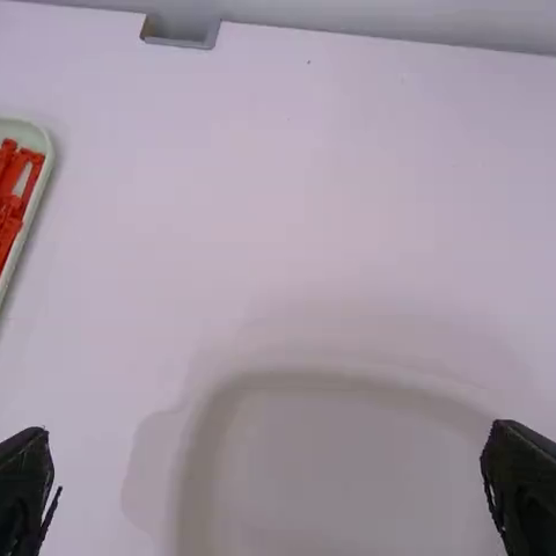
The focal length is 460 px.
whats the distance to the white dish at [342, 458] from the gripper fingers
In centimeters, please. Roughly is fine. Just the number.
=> 19
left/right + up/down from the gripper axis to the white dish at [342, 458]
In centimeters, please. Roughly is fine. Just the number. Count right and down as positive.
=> 4, 14
